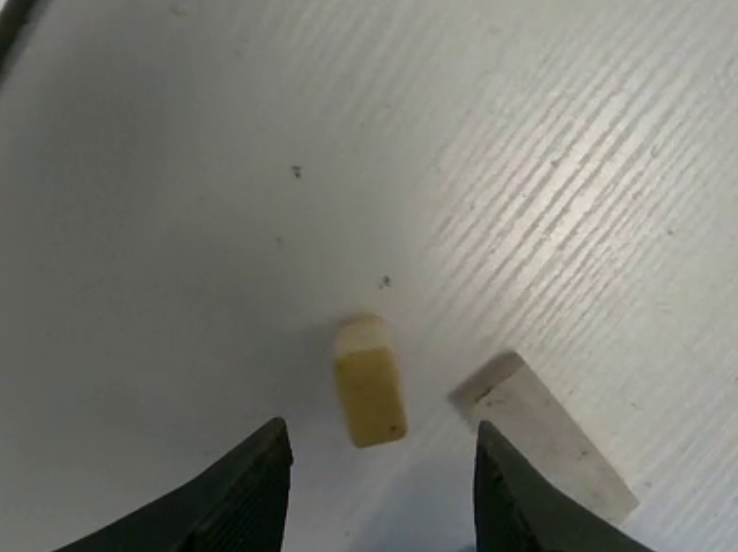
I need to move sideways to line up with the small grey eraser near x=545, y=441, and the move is 41 mm to the right.
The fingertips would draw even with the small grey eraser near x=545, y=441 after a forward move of 23 mm.
